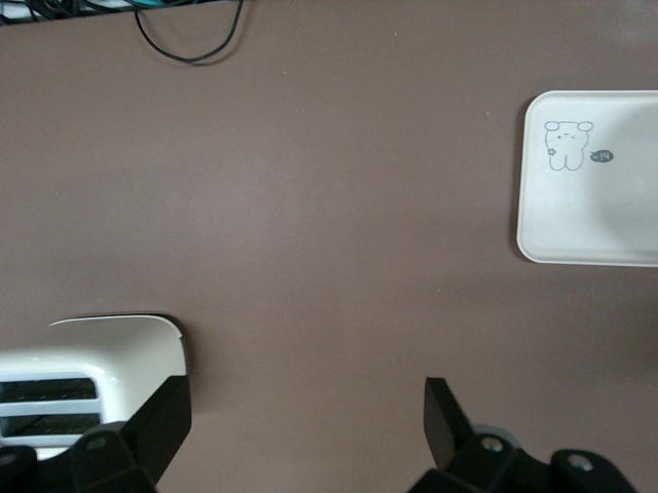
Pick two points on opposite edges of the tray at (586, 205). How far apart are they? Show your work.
Physical size ≈ 22.5 cm
Edge pixels: (587, 90), (587, 264)
Size in the image = 264 - 90 = 174 px
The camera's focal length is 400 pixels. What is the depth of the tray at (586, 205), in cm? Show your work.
Depth = focal length * physical size / size in the image = 400 * 22.5 / 174 = 51.7 cm
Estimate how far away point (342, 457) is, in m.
0.584
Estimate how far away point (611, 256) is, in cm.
52.2
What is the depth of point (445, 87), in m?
0.524
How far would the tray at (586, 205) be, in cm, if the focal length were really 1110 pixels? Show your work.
Depth = focal length * physical size / size in the image = 1110 * 22.5 / 174 = 143.5 cm
